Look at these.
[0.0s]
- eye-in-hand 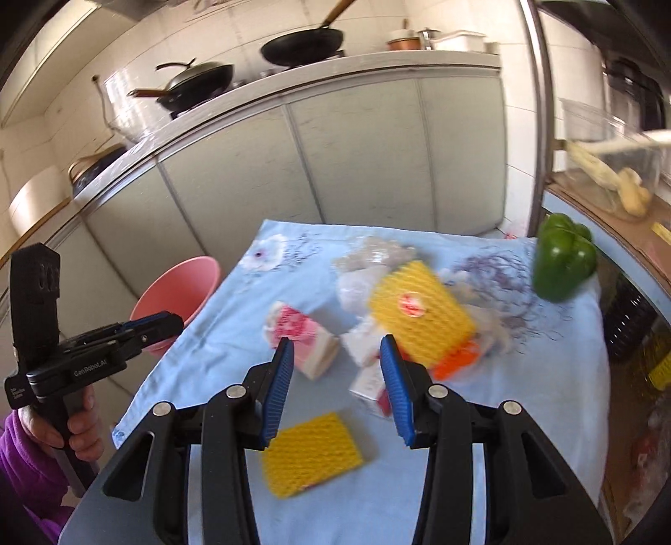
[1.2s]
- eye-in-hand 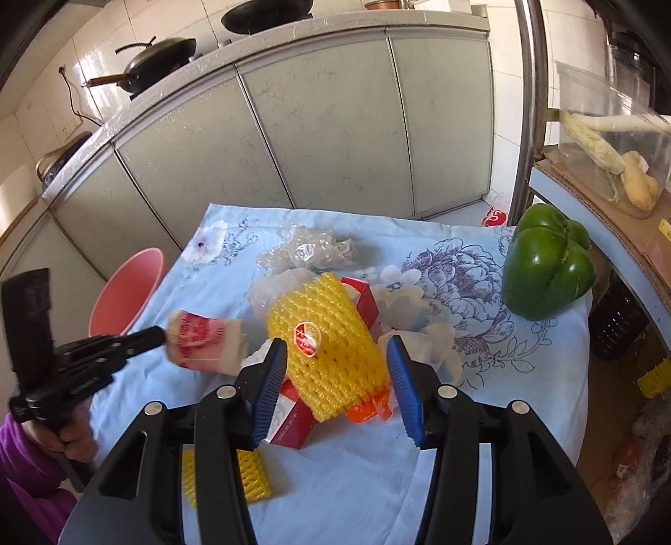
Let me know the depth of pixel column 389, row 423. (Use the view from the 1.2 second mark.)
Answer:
Close to 16.0 centimeters.
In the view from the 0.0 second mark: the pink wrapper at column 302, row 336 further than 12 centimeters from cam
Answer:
Yes.
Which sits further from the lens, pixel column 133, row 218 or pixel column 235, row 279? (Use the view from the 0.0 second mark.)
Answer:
Pixel column 133, row 218 is the farther one.
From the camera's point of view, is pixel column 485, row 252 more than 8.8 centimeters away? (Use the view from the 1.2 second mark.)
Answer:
Yes.
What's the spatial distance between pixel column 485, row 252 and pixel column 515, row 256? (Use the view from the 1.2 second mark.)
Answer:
Approximately 6.6 centimeters.
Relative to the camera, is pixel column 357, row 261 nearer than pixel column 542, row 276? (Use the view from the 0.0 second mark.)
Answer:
No.
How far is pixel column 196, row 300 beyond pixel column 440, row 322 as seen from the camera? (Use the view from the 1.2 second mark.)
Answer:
Around 8.8 centimeters, I think.
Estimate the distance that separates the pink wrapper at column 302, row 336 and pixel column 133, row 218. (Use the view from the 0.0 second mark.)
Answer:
It comes to 75.7 centimeters.
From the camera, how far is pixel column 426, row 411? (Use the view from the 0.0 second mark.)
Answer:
Its depth is about 7.1 centimeters.
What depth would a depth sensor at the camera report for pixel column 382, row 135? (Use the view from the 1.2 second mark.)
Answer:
Depth: 65.9 centimeters.
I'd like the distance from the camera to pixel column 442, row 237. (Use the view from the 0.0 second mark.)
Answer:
I'd say 31.6 centimeters.
